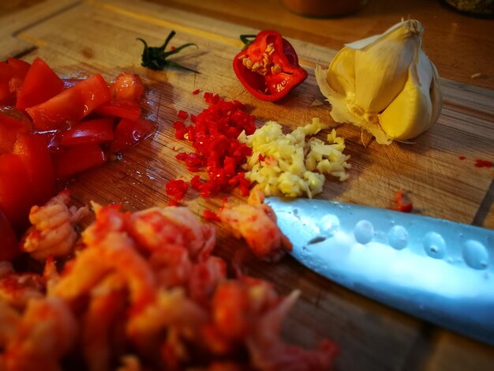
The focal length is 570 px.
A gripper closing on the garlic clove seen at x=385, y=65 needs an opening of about 0.022 m.
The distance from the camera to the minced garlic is 0.214 m.
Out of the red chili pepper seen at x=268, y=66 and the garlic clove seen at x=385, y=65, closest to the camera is the garlic clove.
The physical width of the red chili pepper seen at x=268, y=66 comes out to 0.028 m.
